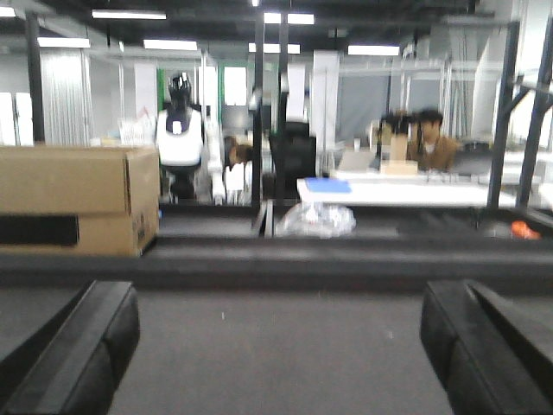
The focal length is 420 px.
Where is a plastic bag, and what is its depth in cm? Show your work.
Position in the image: (308, 220)
Edges: (283, 218), (355, 221)
Span in pixels = √((355 − 283)² + (221 − 218)²) = 72 px
True span ≈ 26.8 cm
Distance = focal length × true span / span in pixels = 420 × 26.8 / 72 = 156.3 cm
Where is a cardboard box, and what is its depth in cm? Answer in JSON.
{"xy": [72, 201], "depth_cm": 89.0}
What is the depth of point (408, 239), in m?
1.06
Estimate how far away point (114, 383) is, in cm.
9.2
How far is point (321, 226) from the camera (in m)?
1.53
